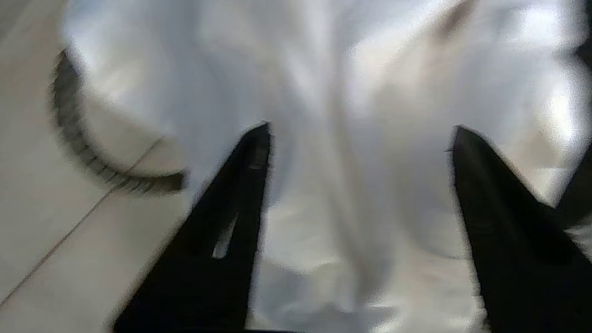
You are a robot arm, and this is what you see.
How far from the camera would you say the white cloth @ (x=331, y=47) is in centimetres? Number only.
16.4

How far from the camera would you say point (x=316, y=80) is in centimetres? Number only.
16.7

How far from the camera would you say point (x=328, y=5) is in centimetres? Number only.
16.4

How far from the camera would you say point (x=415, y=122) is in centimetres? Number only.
17.0

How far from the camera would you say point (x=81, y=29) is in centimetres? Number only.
21.2

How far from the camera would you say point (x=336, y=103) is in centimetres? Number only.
16.6

